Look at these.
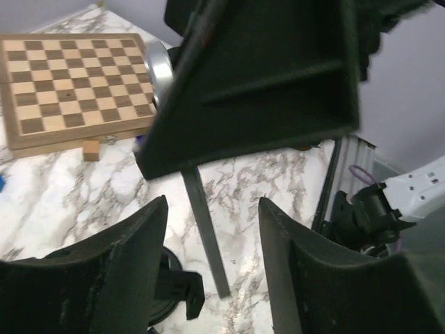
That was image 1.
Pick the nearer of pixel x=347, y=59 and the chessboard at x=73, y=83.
Pixel x=347, y=59
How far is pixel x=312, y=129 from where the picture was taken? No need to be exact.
4 inches
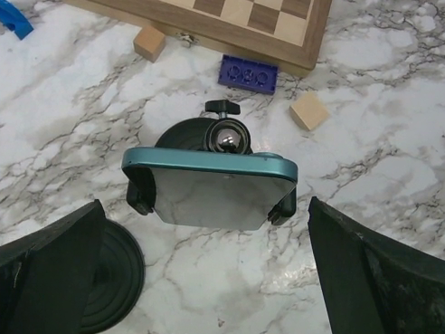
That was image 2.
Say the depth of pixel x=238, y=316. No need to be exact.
14 inches
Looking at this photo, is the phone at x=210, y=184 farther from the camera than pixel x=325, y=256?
Yes
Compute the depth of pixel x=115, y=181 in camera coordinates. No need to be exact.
14 inches
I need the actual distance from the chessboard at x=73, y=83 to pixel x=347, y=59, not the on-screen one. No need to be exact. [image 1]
22 inches
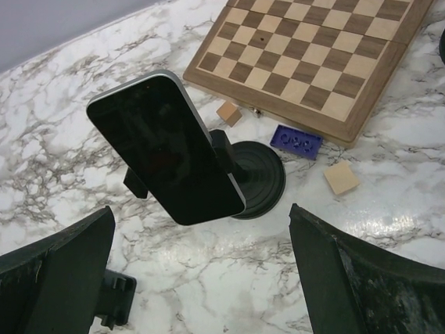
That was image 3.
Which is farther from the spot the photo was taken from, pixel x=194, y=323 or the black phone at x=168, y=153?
Pixel x=194, y=323
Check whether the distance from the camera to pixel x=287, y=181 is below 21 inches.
Yes
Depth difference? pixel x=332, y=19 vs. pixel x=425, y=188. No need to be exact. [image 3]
3 inches
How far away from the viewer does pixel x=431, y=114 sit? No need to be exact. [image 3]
15 inches
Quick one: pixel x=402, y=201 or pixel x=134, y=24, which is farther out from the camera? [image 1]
Pixel x=134, y=24
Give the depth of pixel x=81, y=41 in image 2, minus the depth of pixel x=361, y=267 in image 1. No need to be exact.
13 inches
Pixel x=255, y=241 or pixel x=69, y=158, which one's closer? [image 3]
Pixel x=255, y=241
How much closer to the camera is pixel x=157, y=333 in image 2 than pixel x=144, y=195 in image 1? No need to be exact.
4 inches
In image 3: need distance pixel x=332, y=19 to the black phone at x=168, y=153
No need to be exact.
14 inches
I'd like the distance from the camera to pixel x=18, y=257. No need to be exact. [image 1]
14 inches
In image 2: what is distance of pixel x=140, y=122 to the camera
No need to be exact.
15 inches
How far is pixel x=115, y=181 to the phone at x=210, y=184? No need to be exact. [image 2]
9 inches
